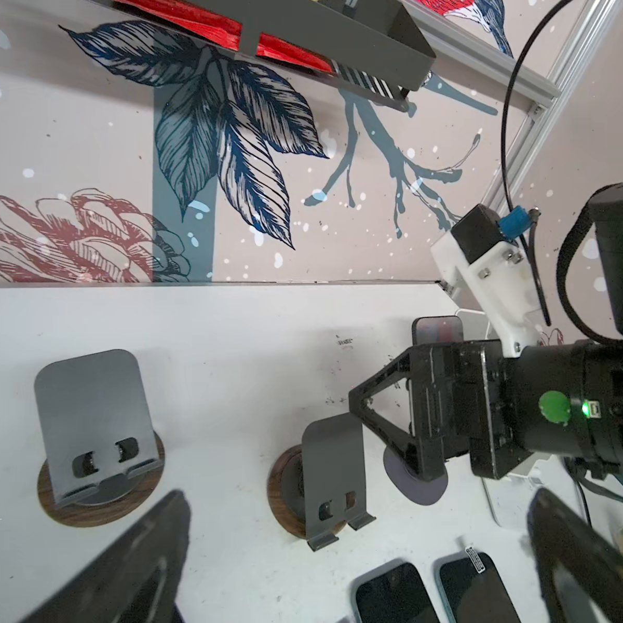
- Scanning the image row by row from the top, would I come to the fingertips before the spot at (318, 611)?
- Yes.
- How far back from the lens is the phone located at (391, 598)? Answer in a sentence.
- It's roughly 31.2 centimetres from the lens.
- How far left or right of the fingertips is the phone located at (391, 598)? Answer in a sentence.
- That's 3.3 centimetres to the right.
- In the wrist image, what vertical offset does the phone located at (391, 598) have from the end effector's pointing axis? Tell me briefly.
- Estimate: 27.2 centimetres down.
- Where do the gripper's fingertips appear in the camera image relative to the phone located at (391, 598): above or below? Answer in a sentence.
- The gripper's fingertips appear above the phone located at (391, 598) in the camera image.
